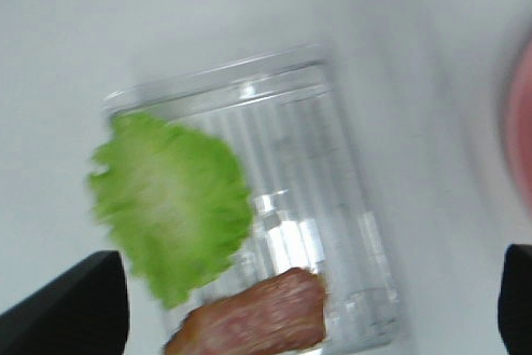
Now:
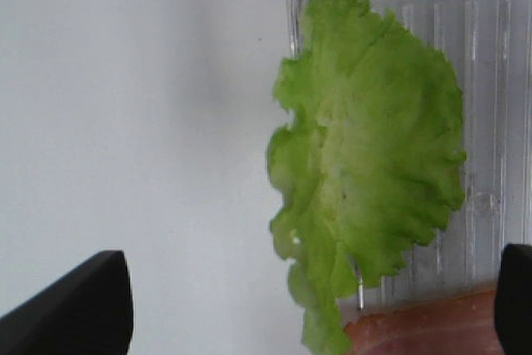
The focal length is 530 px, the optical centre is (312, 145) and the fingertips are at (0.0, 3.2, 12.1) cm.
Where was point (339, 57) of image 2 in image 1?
[151, 147]
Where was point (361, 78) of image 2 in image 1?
[170, 157]
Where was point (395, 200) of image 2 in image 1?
[212, 223]
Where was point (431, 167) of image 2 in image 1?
[228, 201]
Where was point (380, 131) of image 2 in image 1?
[192, 184]
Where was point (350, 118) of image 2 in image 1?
[169, 178]
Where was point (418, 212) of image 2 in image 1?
[228, 229]
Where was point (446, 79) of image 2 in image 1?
[226, 152]
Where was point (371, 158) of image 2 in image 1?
[191, 201]
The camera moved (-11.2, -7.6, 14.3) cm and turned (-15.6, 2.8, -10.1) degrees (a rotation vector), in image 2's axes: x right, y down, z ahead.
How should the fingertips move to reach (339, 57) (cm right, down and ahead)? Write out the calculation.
In image 1: (151, 147)
Lens distortion: small
Corrected for the turn = (151, 147) rotated by (15.6, -2.8, 10.1) degrees = (130, -34)
Parallax in x = 130 - 339 = -209 px
Pixels from centre = 130 - 312 = -182 px
Depth = (focal length · move right - pixels from centre · move ahead) / parallax = (530 · (-11.2) - (-182) · 14.3) / (-209) = (-5936 - (-2602.6)) / (-209) = -3333.4 / (-209) = 15.9 cm
Right of the camera = (x - centre x) · depth / focal length = (339 - 312) · 15.9 / 530 = 0.8 cm
Down from the camera = (y - centre y) · depth / focal length = (57 - 145) · 15.9 / 530 = -2.6 cm
From the fingertips = (right, down, depth) - fingertips = (0.8, -2.6, 15.9) - (0.0, 3.2, 12.1) = (0.8, -5.8, 3.8) cm
Is that point where the fingertips would close? no
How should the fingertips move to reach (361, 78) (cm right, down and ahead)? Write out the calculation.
In image 1: (170, 157)
Lens distortion: small
Corrected for the turn = (170, 157) rotated by (15.6, -2.8, 10.1) degrees = (149, -20)
Parallax in x = 149 - 361 = -212 px
Pixels from centre = 149 - 312 = -163 px
Depth = (focal length · move right - pixels from centre · move ahead) / parallax = (530 · (-11.2) - (-163) · 14.3) / (-212) = (-5936 - (-2330.9)) / (-212) = -3605.1 / (-212) = 17.0 cm
Right of the camera = (x - centre x) · depth / focal length = (361 - 312) · 17.0 / 530 = 1.6 cm
Down from the camera = (y - centre y) · depth / focal length = (78 - 145) · 17.0 / 530 = -2.1 cm
From the fingertips = (right, down, depth) - fingertips = (1.6, -2.1, 17.0) - (0.0, 3.2, 12.1) = (1.6, -5.3, 4.9) cm
Is that point where the fingertips would close? no
